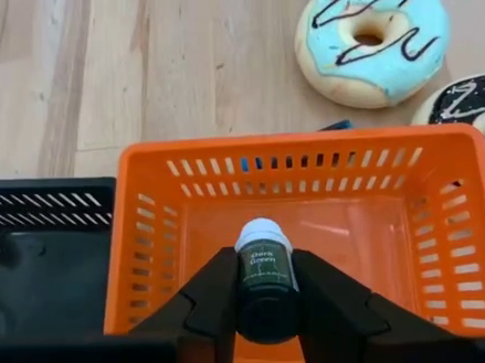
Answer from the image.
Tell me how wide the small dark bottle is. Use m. The small dark bottle: about 0.014 metres.
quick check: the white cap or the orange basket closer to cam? Looks like the white cap.
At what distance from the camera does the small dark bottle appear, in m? 0.085 metres.
